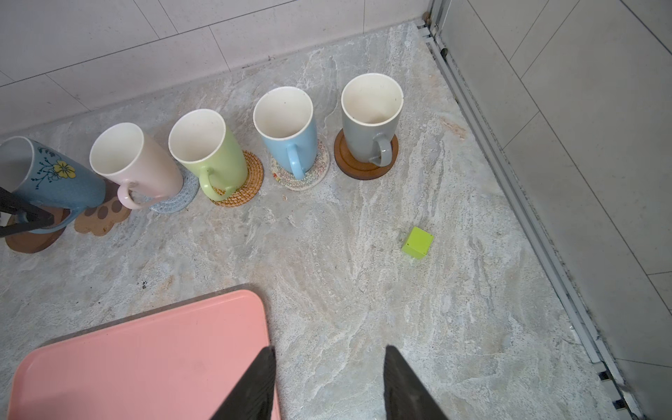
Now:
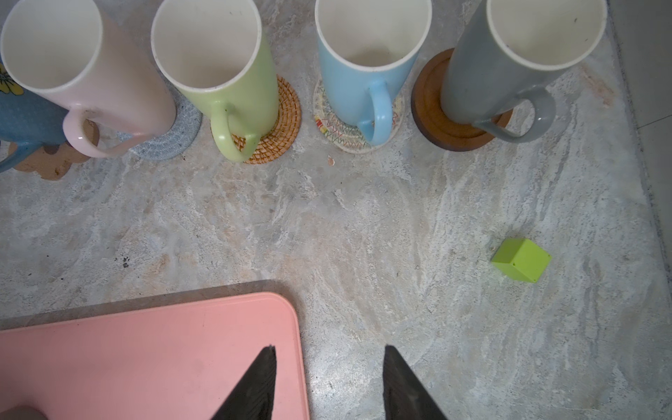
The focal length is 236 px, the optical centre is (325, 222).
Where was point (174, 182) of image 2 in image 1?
[180, 226]
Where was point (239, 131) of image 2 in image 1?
[219, 185]
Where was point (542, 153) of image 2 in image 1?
[425, 173]
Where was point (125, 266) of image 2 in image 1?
[144, 287]
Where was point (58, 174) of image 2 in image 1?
[105, 231]
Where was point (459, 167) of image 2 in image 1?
[371, 190]
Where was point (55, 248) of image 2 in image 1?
[96, 282]
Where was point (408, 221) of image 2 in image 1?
[340, 229]
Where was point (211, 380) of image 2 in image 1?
[202, 366]
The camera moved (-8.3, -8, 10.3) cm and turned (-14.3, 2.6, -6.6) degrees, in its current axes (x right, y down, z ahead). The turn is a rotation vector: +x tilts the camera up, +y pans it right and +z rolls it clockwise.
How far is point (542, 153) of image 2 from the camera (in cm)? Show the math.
In image 1: (425, 173)
Lens distortion: small
With the camera's turn undone = (425, 173) rotated by (14.3, -2.6, 6.6) degrees = (429, 121)
Parallax in x = 429 - 542 = -113 px
Pixels from centre = 429 - 325 = 104 px
Depth = (focal length × move right - pixels from centre × move ahead) / parallax = (236 × (-8.3) - 104 × 10.3) / (-113) = (-1958.8 - 1071.2) / (-113) = -3030 / (-113) = 26.8 cm
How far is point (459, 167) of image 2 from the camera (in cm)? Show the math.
In image 1: (371, 190)
Lens distortion: small
With the camera's turn undone = (371, 190) rotated by (14.3, -2.6, 6.6) degrees = (370, 133)
Parallax in x = 370 - 459 = -89 px
Pixels from centre = 370 - 325 = 45 px
Depth = (focal length × move right - pixels from centre × move ahead) / parallax = (236 × (-8.3) - 45 × 10.3) / (-89) = (-1958.8 - 463.5) / (-89) = -2422.3 / (-89) = 27.2 cm
